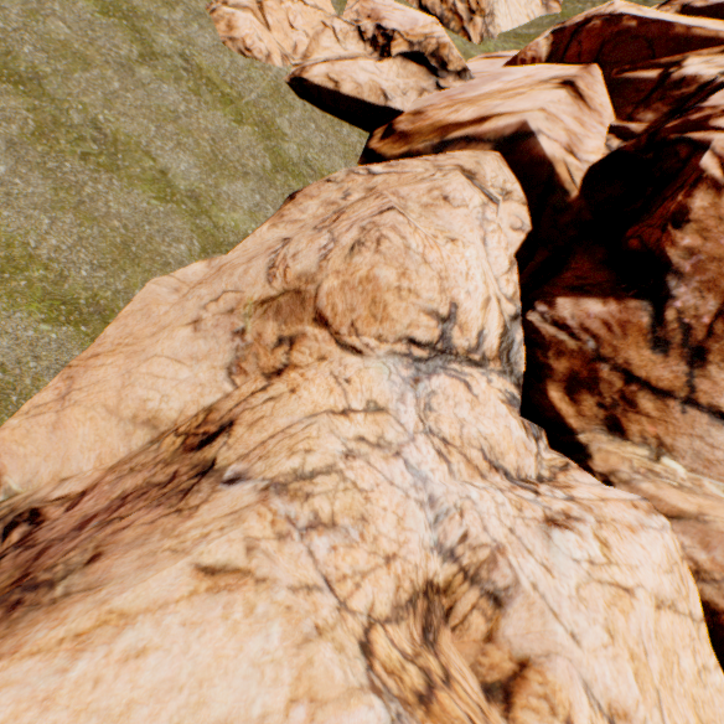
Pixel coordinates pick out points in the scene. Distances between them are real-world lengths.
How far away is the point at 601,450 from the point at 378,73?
1099 centimetres

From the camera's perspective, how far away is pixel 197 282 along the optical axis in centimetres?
731

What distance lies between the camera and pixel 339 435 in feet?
15.1

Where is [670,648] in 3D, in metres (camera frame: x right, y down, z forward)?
(3.22, 3.00, 4.28)

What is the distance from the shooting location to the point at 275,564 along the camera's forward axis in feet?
9.27

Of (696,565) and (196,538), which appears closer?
(196,538)

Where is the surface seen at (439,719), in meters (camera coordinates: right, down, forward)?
(0.44, 2.05, 2.32)

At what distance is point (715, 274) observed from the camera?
230 inches

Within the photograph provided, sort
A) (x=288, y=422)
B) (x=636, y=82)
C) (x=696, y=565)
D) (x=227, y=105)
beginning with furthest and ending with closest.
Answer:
(x=636, y=82), (x=227, y=105), (x=696, y=565), (x=288, y=422)

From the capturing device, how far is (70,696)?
1976 mm

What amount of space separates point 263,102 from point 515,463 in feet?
32.7

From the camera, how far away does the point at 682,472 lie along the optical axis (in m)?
5.99

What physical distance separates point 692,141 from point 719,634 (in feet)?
23.1

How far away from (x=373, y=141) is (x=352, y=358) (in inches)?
317

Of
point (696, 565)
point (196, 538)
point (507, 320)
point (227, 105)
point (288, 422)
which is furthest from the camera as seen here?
point (227, 105)

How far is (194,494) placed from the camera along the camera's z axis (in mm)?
3689

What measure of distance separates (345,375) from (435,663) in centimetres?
331

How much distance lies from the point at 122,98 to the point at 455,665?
10.9 meters

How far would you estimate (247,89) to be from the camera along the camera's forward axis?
9.58m

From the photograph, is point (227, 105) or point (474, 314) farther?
point (227, 105)

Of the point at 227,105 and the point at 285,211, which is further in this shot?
the point at 227,105

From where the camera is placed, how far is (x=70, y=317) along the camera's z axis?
6.46 meters

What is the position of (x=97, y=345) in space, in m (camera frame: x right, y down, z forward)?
(-4.42, -0.29, 6.49)
